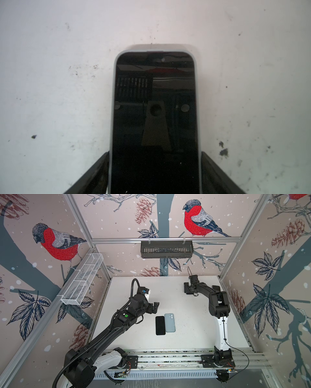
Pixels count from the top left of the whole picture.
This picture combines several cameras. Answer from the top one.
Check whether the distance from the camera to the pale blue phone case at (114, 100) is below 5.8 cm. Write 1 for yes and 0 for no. 0
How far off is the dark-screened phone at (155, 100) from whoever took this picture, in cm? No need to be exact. 9 cm
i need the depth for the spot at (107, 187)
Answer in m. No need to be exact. 0.09 m
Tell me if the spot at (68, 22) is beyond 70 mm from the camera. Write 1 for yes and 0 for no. 1
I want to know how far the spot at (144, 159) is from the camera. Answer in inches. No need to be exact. 3 in
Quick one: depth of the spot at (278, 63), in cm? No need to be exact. 11 cm
